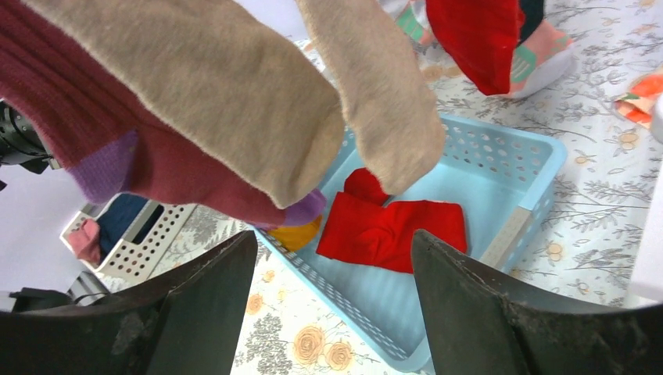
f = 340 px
(1) Between the surface at (180, 344) and the surface at (361, 291), which is at greater depth?
Solution: surface at (361, 291)
(2) I'd like the distance from the camera to the surface at (112, 240). Give it in centimeters. Number only.
Solution: 60.4
(3) Identify whichever of the surface at (161, 108) and the surface at (140, 204) lies farther from the camera.
Solution: surface at (140, 204)
(4) Which one is more distant from the lens: the surface at (112, 139) or the surface at (625, 166)?
Solution: surface at (625, 166)
(5) The surface at (140, 204) and the surface at (161, 108): distance (centimeters)? Number only.
Solution: 60.2
(6) Calculate the distance from the surface at (361, 291) to the surface at (625, 166). Give it in centimeters. Number only.
Solution: 27.1
